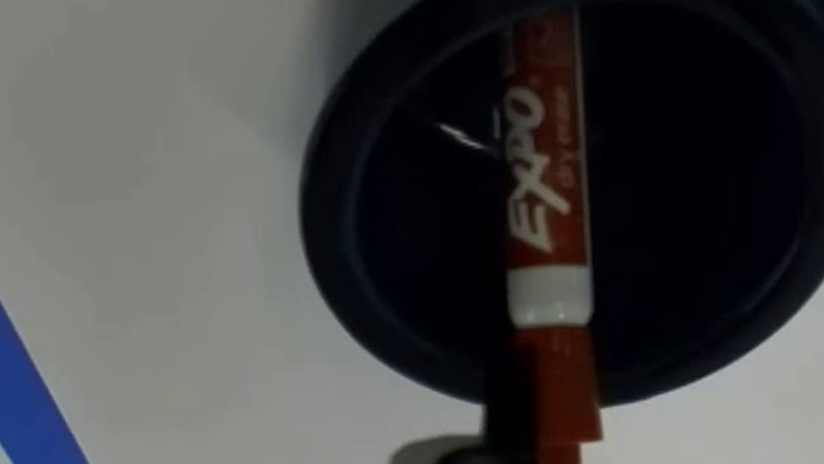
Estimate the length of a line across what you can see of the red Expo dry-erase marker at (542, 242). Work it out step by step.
Real size ≈ 1.6 cm
Edge pixels: (507, 244), (591, 240)
Apparent size = √((591 − 507)² + (244 − 240)²) = 84 px
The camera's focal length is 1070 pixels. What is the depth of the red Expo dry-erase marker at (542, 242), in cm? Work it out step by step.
Depth = focal length × real size / apparent size = 1070 × 1.6 / 84 = 20.4 cm
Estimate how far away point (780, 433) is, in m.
0.38
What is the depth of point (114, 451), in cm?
35.3
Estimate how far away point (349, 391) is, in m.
0.34
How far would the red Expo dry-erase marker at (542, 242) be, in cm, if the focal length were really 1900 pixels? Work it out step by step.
Depth = focal length × real size / apparent size = 1900 × 1.6 / 84 = 36.2 cm
